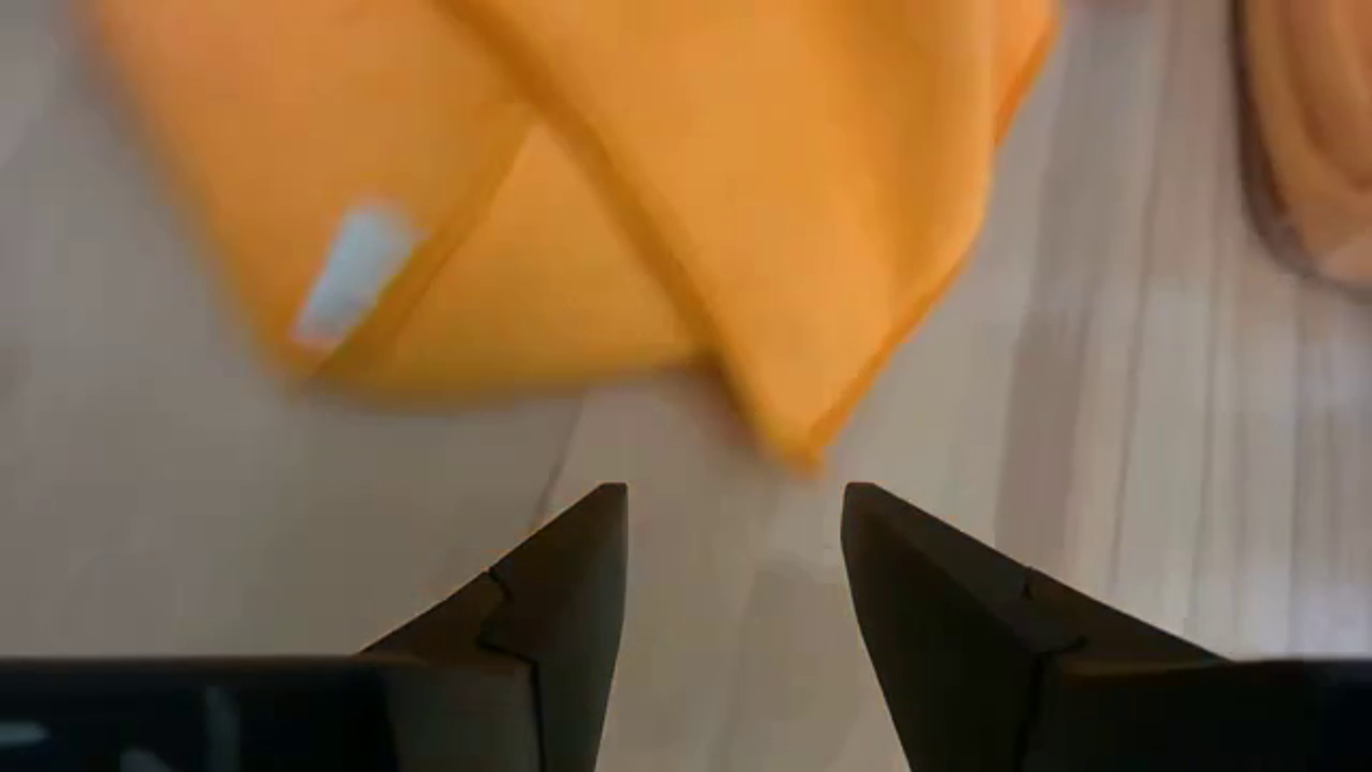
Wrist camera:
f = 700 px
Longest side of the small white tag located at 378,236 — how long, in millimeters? ~25 millimetres
